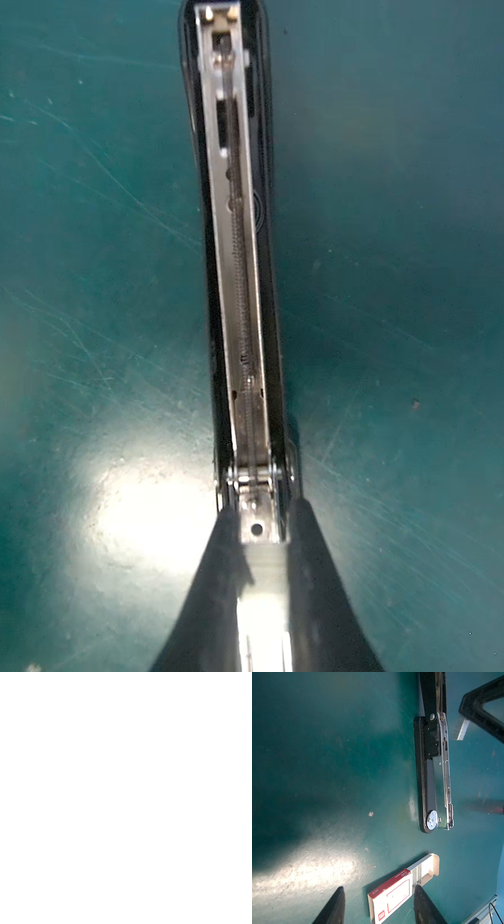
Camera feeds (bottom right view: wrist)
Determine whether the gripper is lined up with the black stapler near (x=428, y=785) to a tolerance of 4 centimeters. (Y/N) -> N
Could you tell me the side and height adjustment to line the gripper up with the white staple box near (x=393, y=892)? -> right: 1.9 centimeters, then down: 8.6 centimeters
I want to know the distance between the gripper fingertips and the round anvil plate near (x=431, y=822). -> approx. 14.6 centimeters
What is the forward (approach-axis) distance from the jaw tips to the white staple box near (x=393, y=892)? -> approx. 5.5 centimeters
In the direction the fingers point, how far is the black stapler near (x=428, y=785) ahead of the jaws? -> approx. 12.5 centimeters
